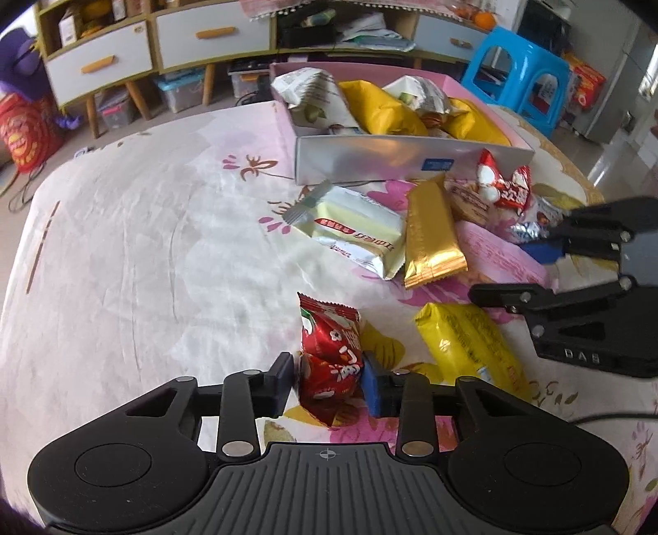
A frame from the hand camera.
Question: If something were placed exactly halfway between the red snack packet at (332,361) and the yellow pack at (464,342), would it appear to the right of the red snack packet at (332,361)?
Answer: Yes

Question: If tape were laid horizontally from the left edge of the picture, which would it reach only using more tape, the yellow pack or the red snack packet at (332,361)?
Answer: The yellow pack

